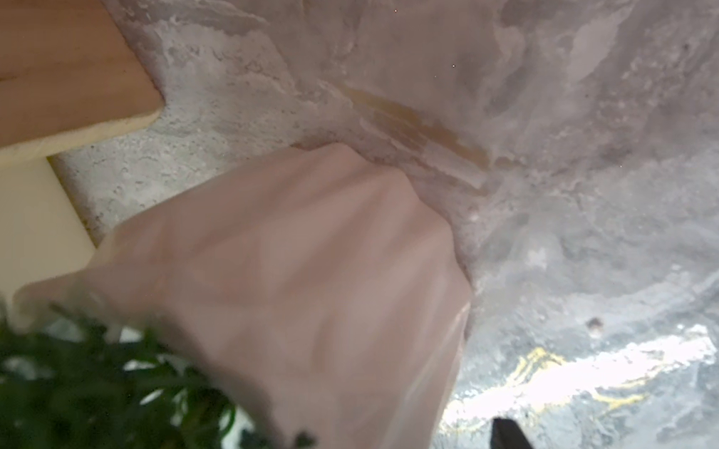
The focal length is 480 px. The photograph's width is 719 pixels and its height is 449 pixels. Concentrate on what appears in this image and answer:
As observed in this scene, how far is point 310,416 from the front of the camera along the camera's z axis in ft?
0.272

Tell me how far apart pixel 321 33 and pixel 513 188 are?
6.9 cm

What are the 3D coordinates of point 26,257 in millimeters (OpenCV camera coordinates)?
(-118, 10, 185)

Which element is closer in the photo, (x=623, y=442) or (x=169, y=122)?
(x=623, y=442)

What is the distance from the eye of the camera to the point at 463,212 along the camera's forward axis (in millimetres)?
138

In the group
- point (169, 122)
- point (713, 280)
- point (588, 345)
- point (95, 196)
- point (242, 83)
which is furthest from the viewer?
point (95, 196)

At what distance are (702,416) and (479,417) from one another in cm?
6.3

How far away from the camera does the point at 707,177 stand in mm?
107

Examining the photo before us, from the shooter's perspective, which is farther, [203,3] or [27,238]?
[27,238]

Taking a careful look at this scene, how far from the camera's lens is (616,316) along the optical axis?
0.423ft

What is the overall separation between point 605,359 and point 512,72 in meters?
0.080

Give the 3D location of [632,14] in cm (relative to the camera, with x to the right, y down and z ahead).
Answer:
(6.3, -4.5, 10.2)

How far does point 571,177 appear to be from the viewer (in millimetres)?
121

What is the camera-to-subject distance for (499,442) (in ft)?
0.288

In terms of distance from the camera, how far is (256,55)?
0.150 m

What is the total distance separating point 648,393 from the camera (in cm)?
13.3

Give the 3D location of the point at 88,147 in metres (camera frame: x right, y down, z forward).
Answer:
(-0.108, -0.030, 0.200)

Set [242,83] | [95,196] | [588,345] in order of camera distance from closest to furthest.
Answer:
1. [588,345]
2. [242,83]
3. [95,196]

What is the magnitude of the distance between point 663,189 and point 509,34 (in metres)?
0.052

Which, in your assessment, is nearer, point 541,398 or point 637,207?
point 637,207

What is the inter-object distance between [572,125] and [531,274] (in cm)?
4.2

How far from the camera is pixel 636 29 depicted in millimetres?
102

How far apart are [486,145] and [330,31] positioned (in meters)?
0.054
